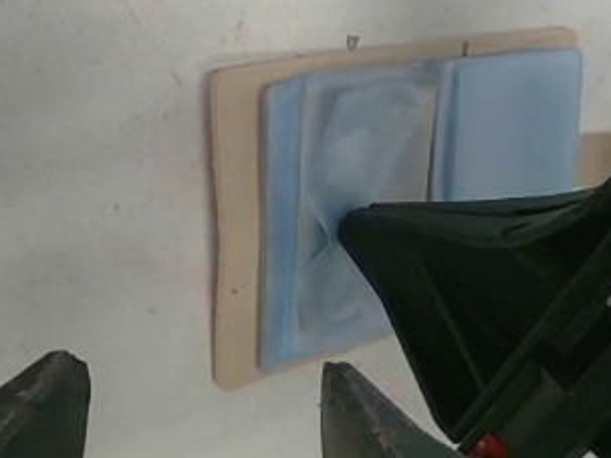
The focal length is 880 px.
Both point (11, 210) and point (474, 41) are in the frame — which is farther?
point (474, 41)

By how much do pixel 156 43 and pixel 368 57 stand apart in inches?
3.00

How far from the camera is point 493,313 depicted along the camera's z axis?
242 millimetres

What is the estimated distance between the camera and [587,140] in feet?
1.187

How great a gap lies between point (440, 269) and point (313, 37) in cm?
8.2

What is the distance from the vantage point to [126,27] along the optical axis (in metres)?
0.238

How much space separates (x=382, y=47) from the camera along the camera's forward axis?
0.291 m

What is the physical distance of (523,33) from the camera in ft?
1.075

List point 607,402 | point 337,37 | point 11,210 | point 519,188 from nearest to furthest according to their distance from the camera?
point 607,402
point 11,210
point 337,37
point 519,188

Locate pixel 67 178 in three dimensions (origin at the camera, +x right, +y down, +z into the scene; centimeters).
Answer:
(-6.6, -1.4, 23.9)

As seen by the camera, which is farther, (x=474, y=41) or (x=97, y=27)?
(x=474, y=41)

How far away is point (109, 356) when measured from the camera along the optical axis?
0.260 m

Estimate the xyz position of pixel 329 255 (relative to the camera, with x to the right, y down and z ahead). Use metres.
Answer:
(0.007, 0.009, 0.293)

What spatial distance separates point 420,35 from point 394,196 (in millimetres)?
54

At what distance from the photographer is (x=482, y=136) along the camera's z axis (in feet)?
1.056

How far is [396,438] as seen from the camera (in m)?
0.104

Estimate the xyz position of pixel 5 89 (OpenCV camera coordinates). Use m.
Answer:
(-0.078, -0.036, 0.223)

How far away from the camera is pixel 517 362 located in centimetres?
22.0

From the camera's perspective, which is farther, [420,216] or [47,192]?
[420,216]

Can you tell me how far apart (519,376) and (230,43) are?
0.407ft

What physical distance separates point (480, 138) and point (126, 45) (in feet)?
0.459

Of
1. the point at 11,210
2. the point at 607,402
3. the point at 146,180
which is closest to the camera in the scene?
the point at 607,402

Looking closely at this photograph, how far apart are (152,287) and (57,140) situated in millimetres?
55
